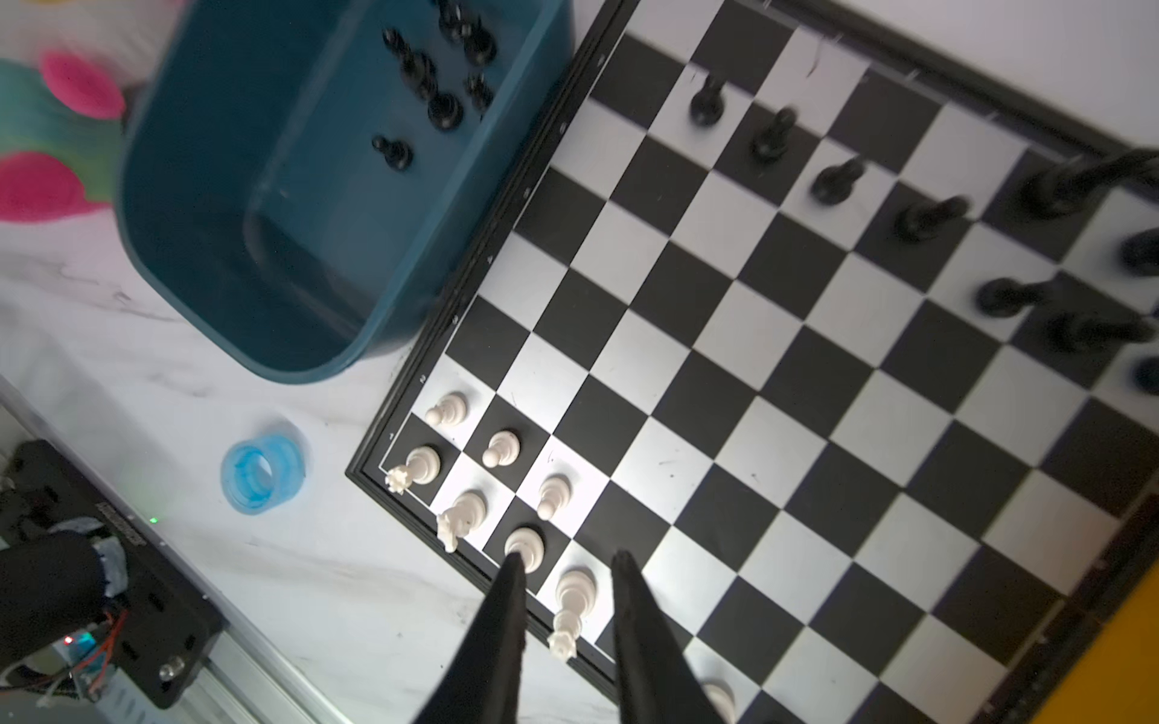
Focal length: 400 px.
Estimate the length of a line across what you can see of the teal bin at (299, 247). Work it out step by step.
Physical size ≈ 16.6 cm
Edge pixels: (168, 55), (478, 222)
Apparent size = sqrt((478 - 168)^2 + (222 - 55)^2) = 352 px
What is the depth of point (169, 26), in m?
0.247
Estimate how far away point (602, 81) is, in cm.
20.3
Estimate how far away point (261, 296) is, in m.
0.239
